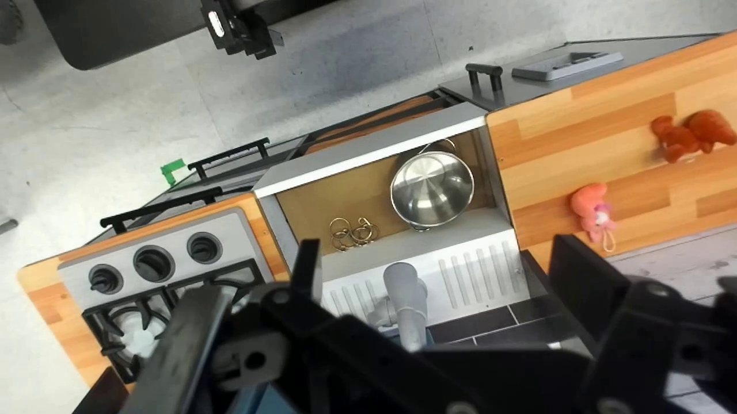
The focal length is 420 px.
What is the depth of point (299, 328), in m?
0.098
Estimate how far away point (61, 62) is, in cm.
109.2
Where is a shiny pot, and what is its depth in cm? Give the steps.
Position in the image: (433, 187)
Edge pixels: (396, 212), (467, 165)
Apparent size = sqrt((467 - 396)^2 + (212 - 165)^2) = 85 px
True size ≈ 12.2 cm
Distance from the camera = focal length * true size / apparent size = 420 * 12.2 / 85 = 60.3 cm
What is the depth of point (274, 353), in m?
0.114
